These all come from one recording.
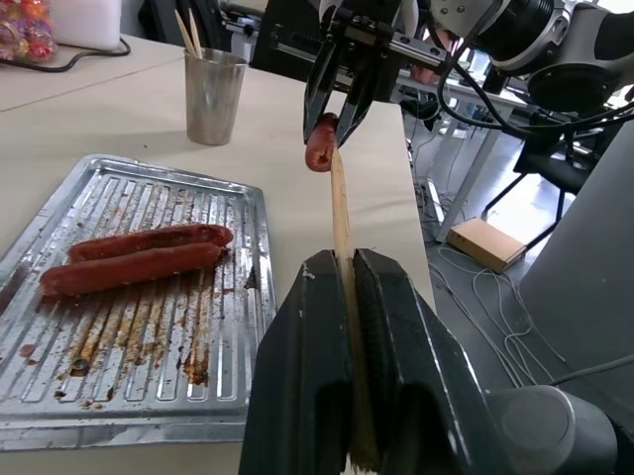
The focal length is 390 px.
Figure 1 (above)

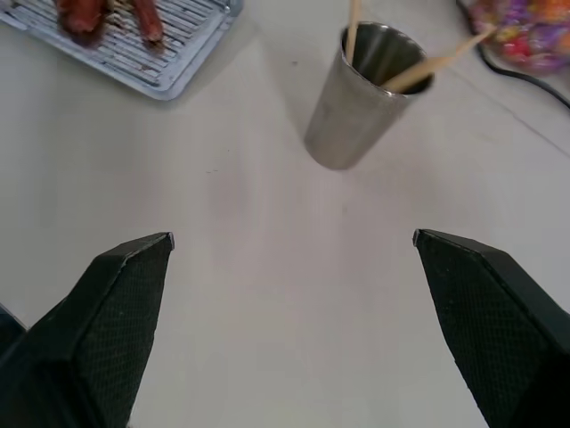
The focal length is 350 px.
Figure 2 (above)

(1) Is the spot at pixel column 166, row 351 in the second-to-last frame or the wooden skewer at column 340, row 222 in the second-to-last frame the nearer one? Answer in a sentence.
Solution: The wooden skewer at column 340, row 222 in the second-to-last frame is closer.
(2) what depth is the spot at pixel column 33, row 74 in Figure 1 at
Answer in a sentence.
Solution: It's 45.6 cm away.
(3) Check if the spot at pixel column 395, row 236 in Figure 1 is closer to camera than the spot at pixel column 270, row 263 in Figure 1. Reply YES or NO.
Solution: NO
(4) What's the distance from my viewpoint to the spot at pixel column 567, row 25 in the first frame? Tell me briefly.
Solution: 28.4 cm or so.
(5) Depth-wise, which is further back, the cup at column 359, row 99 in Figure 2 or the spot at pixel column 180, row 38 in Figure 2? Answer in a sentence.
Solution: That would be the spot at pixel column 180, row 38 in Figure 2.
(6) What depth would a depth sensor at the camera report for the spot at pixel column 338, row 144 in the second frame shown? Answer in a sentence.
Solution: I'd estimate 25.5 cm.
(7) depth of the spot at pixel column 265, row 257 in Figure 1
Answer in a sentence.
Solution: It's 25.2 cm away.
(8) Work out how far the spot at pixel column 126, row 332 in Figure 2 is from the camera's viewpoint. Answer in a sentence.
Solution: The depth is 7.0 cm.
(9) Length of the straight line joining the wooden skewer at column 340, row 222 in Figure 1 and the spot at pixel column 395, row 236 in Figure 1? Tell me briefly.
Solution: Just about 22.6 cm.
